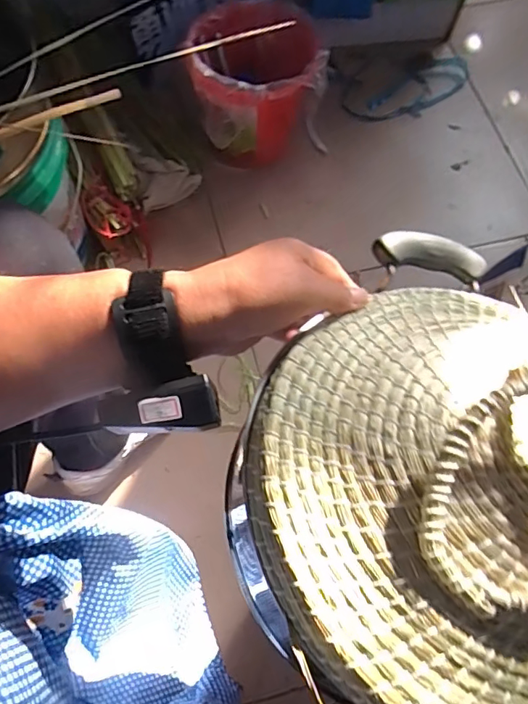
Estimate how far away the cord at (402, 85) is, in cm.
103.9
